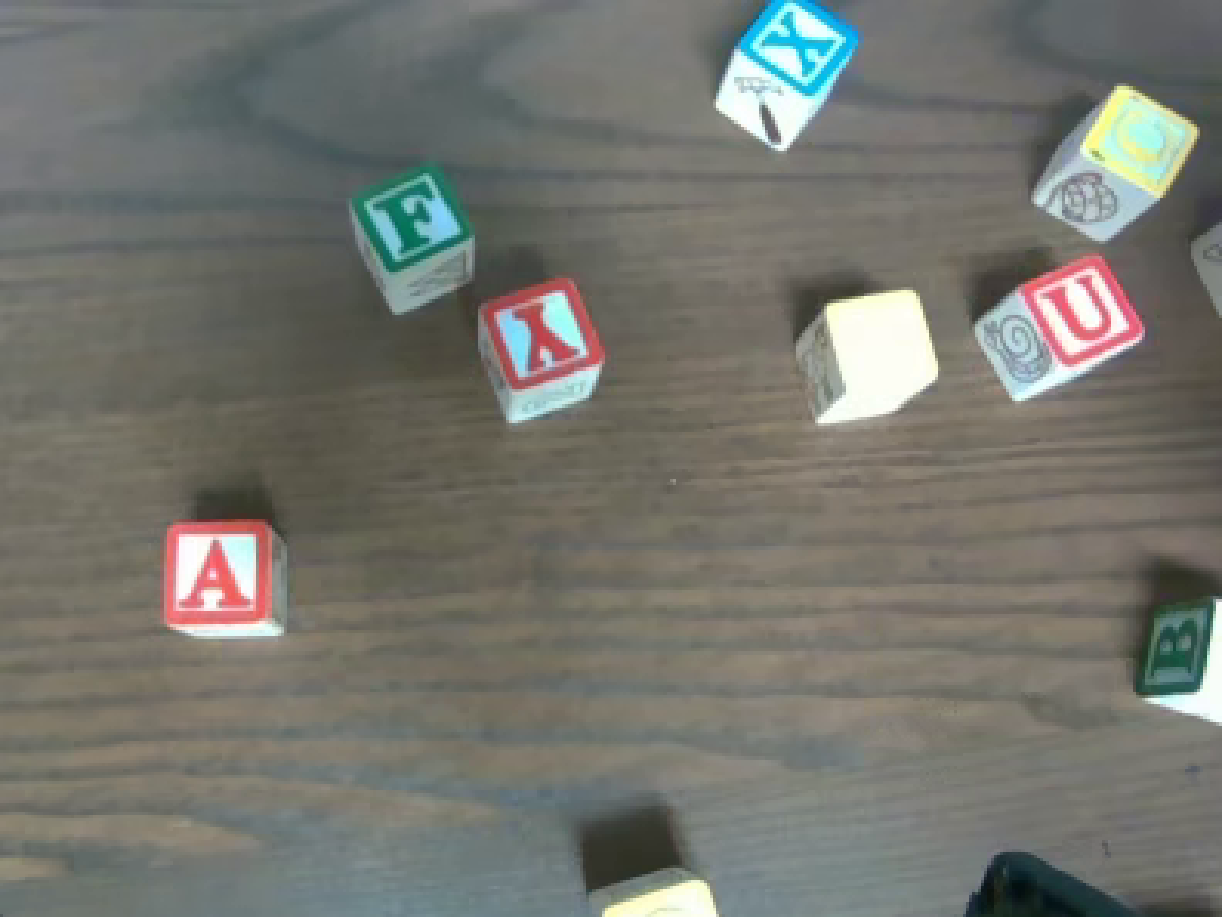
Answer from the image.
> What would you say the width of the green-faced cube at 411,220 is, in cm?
3.4 cm
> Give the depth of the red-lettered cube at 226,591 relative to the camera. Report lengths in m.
0.286 m
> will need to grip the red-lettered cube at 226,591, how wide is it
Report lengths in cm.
3.4 cm
